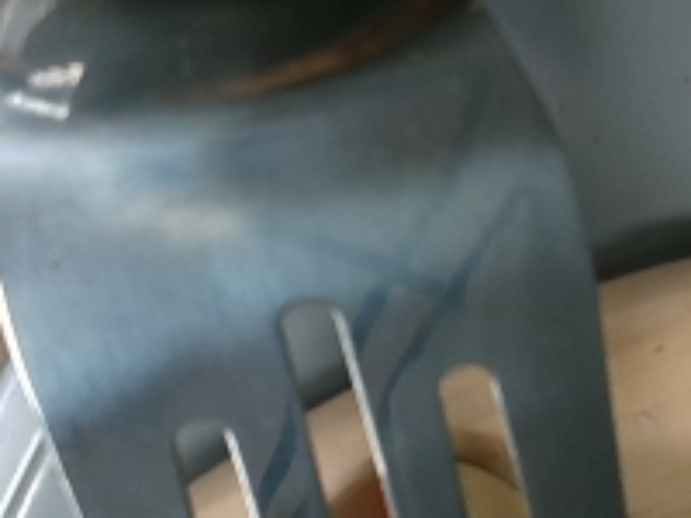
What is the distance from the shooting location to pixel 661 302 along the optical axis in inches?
5.18

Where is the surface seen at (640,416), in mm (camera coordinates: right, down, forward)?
(39, 21, 138)

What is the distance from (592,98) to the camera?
136 mm

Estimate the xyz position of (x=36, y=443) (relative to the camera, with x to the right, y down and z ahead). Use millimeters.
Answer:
(-45, 27, 159)

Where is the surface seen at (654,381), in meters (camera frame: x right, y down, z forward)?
(0.040, 0.016, 0.136)

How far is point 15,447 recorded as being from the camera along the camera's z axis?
0.16 metres

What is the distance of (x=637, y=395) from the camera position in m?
0.14

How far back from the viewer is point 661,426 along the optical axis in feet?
0.46

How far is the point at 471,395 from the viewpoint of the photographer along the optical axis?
135 millimetres

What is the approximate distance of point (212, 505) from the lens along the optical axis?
0.14 meters

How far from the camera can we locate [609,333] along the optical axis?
0.437 feet

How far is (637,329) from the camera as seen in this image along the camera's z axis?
0.13 meters
